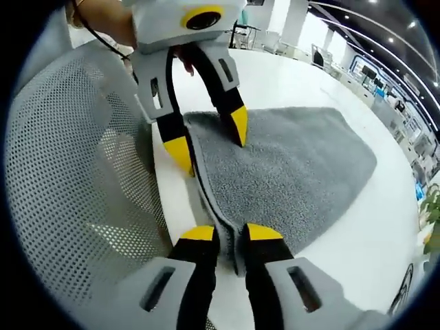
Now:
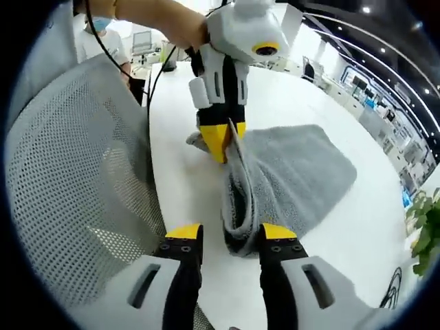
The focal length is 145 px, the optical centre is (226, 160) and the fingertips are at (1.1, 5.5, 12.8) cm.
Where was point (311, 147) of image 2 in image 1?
[330, 130]
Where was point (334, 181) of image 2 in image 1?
[356, 168]
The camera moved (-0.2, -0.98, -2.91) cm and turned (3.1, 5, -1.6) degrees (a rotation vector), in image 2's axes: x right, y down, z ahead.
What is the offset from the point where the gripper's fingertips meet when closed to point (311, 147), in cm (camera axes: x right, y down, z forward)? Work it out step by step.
Same point in image 1: (330, 130)
Lens distortion: too large to triangulate
Depth ~ 25.8 cm
Right of the camera ~ 17.0 cm
Down from the camera ~ -2.7 cm
Offset = (right, down, depth) - fingertips = (17.0, -2.7, 25.8) - (1.1, 5.5, 12.8) = (15.9, -8.2, 13.0) cm
Between the fingers? no
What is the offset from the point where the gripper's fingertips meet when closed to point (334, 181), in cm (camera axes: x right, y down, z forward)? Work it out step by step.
Same point in image 1: (356, 168)
Lens distortion: too large to triangulate
Depth ~ 22.1 cm
Right of the camera ~ 20.7 cm
Down from the camera ~ 4.0 cm
Offset = (right, down, depth) - fingertips = (20.7, 4.0, 22.1) - (1.1, 5.5, 12.8) = (19.6, -1.5, 9.3) cm
Between the fingers? no
